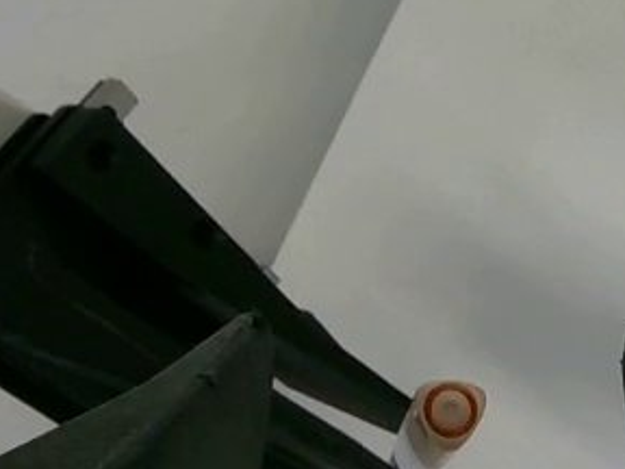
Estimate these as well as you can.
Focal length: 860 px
1. Which object has the greater depth, the point at x=600, y=428 or the point at x=259, y=370? Reply in plain English.
The point at x=600, y=428 sits farther back.
2. Depth estimate for the point at x=619, y=92, please. Reply in plain English.
Estimated at 0.513 meters.
3. Does the point at x=541, y=389 lie beyond 0.9 meters of the camera? (yes/no)
No
4. The point at x=20, y=420 or the point at x=211, y=224, which one's closer? Reply in plain English.
The closer one is the point at x=211, y=224.
5. How far back from the lens is the point at x=246, y=42? Reply in plain English.
0.847 meters or so.
